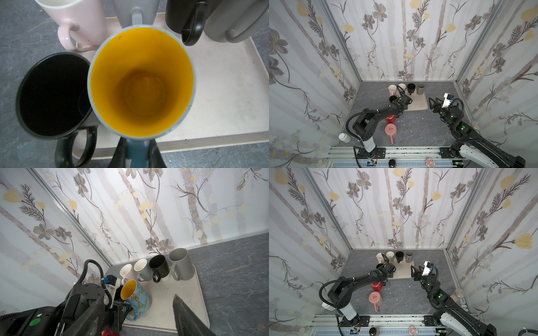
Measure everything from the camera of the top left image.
Centering the claw on the black mug @ (52, 94) means moving it 10.7 centimetres to the left and 2.2 centimetres up.
Along the gripper's pointing direction, the black mug @ (52, 94) lies ahead of the fingertips by 3.7 centimetres.
